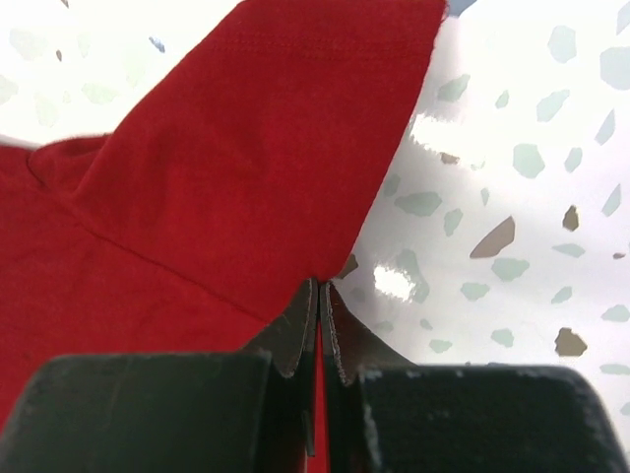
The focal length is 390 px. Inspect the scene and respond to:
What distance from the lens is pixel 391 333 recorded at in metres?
0.222

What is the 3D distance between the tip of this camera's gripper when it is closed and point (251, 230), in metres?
0.067

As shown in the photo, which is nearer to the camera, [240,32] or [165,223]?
[240,32]

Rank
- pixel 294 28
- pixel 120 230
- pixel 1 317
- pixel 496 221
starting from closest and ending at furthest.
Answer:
pixel 294 28 < pixel 496 221 < pixel 120 230 < pixel 1 317

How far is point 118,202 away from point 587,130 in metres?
0.233

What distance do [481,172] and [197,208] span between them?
0.472ft

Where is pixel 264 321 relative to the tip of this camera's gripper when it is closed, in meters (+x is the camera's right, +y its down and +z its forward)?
(-0.033, 0.029, 0.079)

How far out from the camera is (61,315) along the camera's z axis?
0.242 meters

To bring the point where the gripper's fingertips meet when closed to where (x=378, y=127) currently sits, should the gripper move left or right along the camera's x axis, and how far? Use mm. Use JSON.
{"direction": "right", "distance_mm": 27}

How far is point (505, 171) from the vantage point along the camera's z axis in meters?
0.185

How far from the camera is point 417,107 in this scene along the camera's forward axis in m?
0.181

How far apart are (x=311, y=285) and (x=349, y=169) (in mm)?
72

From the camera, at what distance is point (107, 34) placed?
18.7cm

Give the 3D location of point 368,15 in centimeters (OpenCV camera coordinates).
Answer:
(2.0, -9.7, 16.4)

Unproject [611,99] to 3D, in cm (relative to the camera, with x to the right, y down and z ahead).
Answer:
(12.8, -6.3, 16.9)

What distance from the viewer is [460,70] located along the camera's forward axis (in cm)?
17.3

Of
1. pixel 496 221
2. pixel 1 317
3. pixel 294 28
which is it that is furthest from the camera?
pixel 1 317

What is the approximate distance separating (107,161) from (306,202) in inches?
4.03

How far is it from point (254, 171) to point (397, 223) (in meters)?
0.077

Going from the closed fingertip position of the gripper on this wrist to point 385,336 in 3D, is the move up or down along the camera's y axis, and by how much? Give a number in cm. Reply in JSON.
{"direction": "down", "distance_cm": 3.6}

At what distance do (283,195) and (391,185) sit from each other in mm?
54

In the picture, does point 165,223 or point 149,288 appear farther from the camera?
point 149,288

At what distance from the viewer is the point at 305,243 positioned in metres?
0.198

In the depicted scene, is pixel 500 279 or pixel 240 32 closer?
pixel 240 32

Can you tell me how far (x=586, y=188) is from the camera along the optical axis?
0.182 m

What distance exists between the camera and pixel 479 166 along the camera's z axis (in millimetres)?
186

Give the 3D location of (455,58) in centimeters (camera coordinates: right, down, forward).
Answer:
(5.9, -8.2, 17.2)
